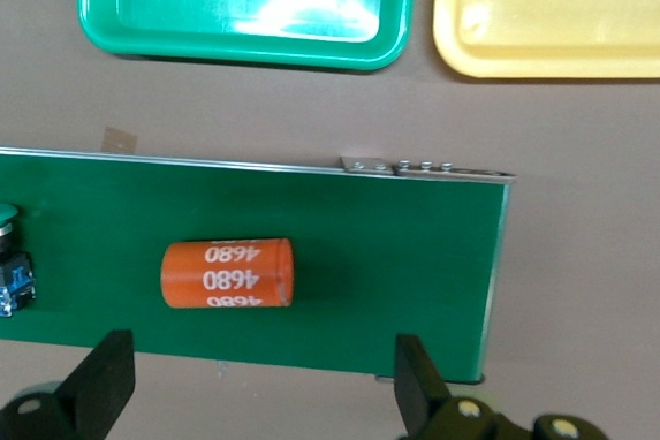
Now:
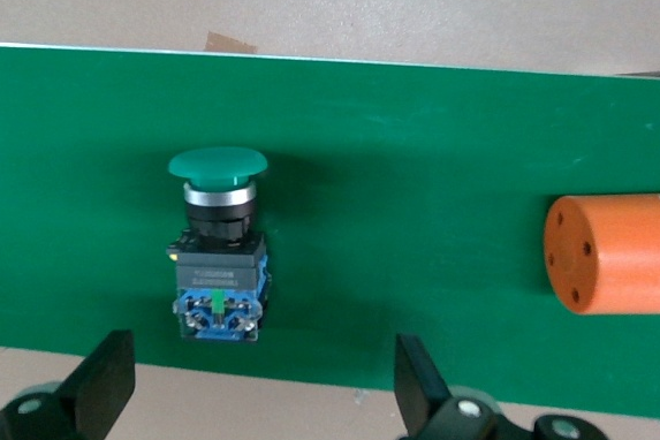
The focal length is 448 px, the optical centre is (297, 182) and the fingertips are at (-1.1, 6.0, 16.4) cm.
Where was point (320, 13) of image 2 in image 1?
[181, 115]
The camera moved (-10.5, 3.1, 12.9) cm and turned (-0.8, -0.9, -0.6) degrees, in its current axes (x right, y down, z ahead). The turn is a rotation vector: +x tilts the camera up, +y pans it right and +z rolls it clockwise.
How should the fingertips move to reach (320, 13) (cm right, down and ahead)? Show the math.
In image 1: (181, 115)
Lens distortion: small
Without the rotation = (181, 115) rotated by (0.8, 0.9, 0.6) degrees = (189, 108)
Shift in x = 189 - 320 = -131 px
Pixels from centre = 189 - 297 = -108 px
Depth = (focal length * move right - pixels from centre * move ahead) / shift = (448 * (-10.5) - (-108) * 12.9) / (-131) = (-4704 - (-1393.2)) / (-131) = -3310.8 / (-131) = 25.3 cm
Right of the camera: about 1.3 cm
Down from the camera: about -9.7 cm
Offset = (right, down, depth) - fingertips = (1.3, -9.7, 25.3) - (-1.1, 6.0, 16.4) = (2.4, -15.7, 8.9) cm
Would closing now pinch that exact spot? no
